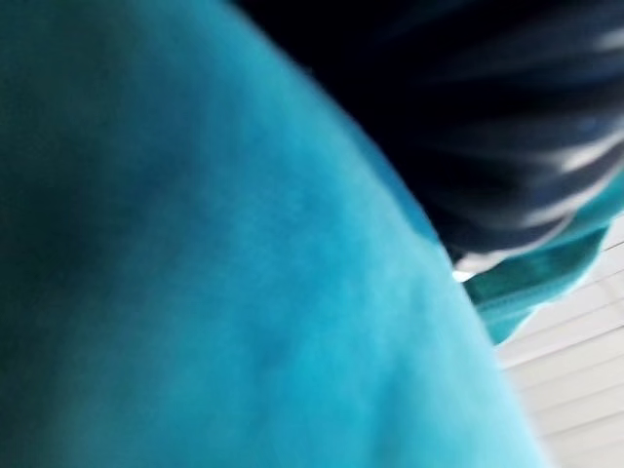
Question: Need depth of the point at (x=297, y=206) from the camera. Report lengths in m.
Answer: About 0.048 meters from the camera.

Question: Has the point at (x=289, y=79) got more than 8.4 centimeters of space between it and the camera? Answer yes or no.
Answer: no

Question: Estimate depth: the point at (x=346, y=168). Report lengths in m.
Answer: 0.058 meters or so.

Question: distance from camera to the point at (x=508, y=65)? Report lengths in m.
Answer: 0.062 meters.

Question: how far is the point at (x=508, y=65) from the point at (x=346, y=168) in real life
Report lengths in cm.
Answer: My estimate is 4.0 centimeters.

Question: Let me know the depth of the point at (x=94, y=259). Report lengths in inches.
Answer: I'd estimate 1.2 inches.

